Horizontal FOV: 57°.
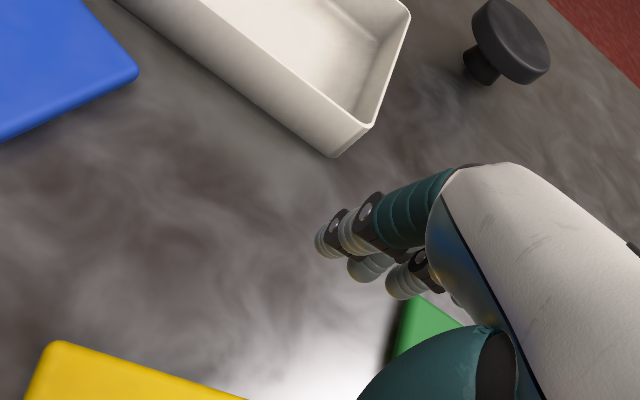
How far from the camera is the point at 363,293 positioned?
0.38 meters

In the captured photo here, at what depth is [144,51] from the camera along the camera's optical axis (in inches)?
14.30

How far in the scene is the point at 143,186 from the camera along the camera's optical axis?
0.32m

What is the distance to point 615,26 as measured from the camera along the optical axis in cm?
366.9

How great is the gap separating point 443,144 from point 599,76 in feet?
1.36

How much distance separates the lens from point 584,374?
78 millimetres

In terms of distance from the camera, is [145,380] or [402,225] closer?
[402,225]

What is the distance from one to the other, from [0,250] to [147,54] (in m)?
0.15

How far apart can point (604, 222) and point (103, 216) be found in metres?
0.51

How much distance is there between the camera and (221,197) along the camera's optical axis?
34.6 centimetres

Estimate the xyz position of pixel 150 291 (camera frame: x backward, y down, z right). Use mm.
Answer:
(-295, 46, -85)

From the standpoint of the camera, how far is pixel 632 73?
344.0 cm

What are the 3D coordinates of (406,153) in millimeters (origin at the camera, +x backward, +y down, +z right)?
(-469, -37, 69)

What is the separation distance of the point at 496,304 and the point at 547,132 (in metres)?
0.58

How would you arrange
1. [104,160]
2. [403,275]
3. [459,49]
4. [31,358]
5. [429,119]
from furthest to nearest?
[459,49] → [429,119] → [104,160] → [31,358] → [403,275]

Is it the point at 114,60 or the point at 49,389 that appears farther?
the point at 114,60

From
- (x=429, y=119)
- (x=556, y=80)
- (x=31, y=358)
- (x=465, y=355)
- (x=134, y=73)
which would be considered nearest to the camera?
(x=465, y=355)

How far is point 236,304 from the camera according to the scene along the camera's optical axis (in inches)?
12.57

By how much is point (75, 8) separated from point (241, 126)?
4.61 inches

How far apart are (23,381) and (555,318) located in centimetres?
23.2

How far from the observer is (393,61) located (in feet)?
1.43

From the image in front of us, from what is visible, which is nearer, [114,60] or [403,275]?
[403,275]

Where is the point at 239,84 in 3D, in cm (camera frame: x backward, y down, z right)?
(-38.3, -7.5, -5.3)
